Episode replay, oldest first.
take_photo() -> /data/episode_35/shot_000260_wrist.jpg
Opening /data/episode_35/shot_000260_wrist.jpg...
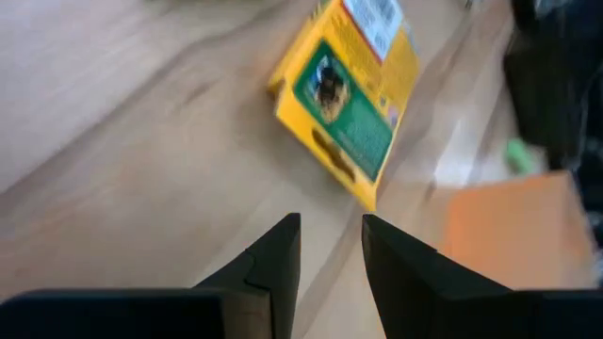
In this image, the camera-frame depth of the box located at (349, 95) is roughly 13.5 cm.
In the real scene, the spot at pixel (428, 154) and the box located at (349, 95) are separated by 10.2 cm, point to point.
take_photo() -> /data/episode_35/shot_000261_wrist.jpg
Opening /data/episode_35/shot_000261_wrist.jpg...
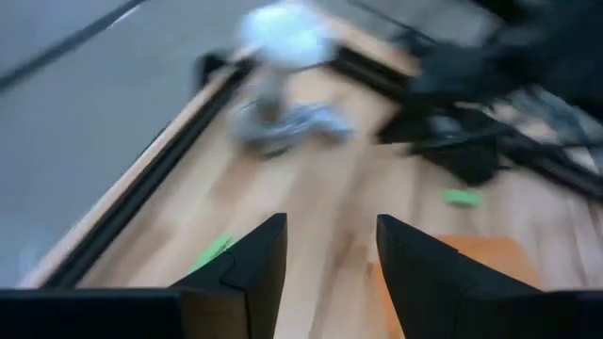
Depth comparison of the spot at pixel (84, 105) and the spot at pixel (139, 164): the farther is the spot at pixel (84, 105).
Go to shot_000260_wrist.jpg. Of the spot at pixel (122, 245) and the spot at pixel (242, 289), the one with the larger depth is the spot at pixel (122, 245).
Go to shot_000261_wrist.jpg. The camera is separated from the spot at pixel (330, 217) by 40.7 cm.
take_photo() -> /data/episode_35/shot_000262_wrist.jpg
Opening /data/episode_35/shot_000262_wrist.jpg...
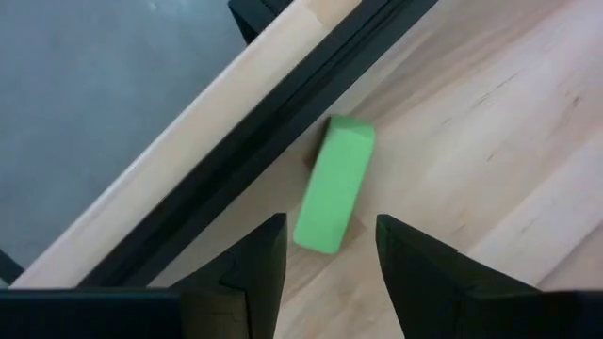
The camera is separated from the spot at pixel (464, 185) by 14.3 cm.
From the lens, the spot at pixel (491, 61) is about 13.8 cm away.
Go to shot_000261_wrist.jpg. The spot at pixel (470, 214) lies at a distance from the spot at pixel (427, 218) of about 8.6 cm.
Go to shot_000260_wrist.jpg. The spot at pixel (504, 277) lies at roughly 18.3 cm from the camera.
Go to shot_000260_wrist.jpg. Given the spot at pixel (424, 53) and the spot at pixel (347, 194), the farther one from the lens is the spot at pixel (424, 53).
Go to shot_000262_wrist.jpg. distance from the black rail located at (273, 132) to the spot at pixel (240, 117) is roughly 1.9 cm
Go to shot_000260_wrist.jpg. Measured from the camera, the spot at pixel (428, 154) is 20.9 cm away.
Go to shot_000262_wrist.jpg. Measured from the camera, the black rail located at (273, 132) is 12.5 cm away.
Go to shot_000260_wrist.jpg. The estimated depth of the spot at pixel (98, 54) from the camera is 8.2 cm.
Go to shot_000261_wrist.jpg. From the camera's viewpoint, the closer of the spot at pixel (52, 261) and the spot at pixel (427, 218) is the spot at pixel (52, 261).
